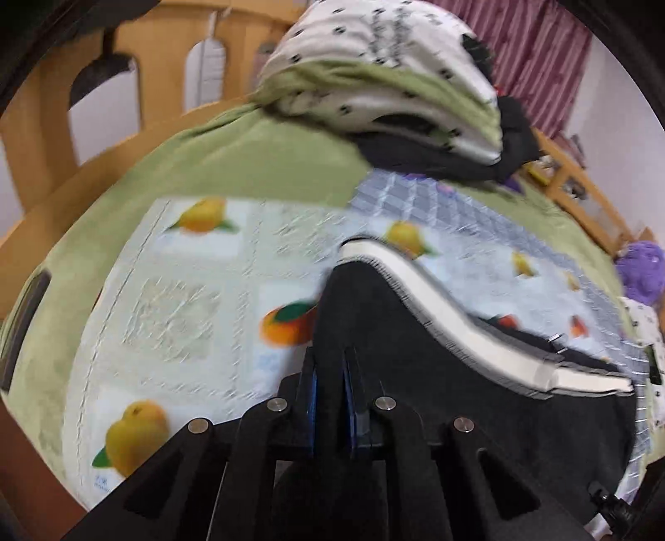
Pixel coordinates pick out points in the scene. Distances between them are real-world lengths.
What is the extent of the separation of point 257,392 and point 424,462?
0.141m

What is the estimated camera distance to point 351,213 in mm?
321

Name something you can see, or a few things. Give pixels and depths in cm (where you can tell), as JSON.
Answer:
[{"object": "wooden headboard", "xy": [136, 54]}, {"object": "pale quilted mat", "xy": [199, 299], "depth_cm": 20.1}, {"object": "bed", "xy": [174, 167], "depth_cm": 31.9}, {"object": "black pants", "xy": [436, 374]}]

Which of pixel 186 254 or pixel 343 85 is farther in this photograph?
pixel 343 85

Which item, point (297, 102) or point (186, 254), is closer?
point (186, 254)

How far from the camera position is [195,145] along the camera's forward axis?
0.368 metres

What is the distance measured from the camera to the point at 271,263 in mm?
245

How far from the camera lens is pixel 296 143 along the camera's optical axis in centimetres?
45.0

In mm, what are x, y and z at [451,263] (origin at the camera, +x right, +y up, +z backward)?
(162, 34, -308)

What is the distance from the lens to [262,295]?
22.0 cm

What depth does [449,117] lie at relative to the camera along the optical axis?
40.9cm

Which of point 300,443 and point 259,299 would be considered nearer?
point 300,443

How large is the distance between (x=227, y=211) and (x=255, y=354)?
0.592ft

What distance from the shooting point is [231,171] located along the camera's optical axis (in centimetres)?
34.1

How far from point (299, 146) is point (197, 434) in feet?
1.643

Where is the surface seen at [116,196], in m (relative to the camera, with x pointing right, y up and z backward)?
(-0.294, 0.130, -0.247)

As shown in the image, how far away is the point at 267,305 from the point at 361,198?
222mm

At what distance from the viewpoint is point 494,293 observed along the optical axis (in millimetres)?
294
